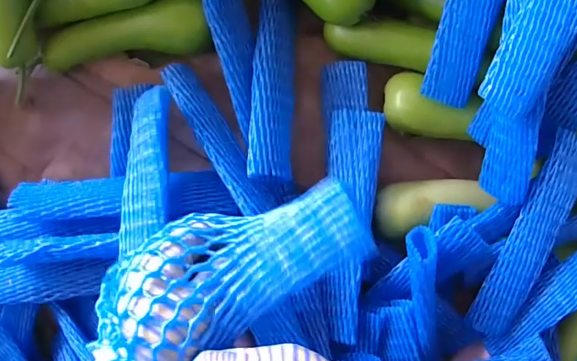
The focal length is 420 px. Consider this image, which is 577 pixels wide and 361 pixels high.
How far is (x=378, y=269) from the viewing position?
449mm

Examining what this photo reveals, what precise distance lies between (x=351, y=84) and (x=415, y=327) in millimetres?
266

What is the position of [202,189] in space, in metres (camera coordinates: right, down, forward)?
(-0.085, 0.008, 0.414)

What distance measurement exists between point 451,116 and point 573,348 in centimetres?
35.8

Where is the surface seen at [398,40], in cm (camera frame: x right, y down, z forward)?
(11.8, -15.5, 43.6)

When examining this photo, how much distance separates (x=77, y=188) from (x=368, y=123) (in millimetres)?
304

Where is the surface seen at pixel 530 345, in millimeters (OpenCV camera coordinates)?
(272, 178, 391)

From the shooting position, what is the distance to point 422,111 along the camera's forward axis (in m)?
0.439

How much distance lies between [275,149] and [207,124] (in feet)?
0.236

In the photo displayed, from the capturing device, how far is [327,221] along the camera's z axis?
0.227 metres

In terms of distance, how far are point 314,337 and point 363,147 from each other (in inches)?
7.77

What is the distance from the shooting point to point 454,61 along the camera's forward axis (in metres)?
0.385

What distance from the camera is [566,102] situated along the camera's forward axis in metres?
0.354

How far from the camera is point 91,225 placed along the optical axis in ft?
1.272

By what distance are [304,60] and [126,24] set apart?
0.207m

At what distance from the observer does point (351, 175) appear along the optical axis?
420mm

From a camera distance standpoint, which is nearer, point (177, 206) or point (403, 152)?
point (177, 206)

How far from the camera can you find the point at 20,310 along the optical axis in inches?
15.53

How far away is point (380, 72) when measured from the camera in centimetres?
47.3
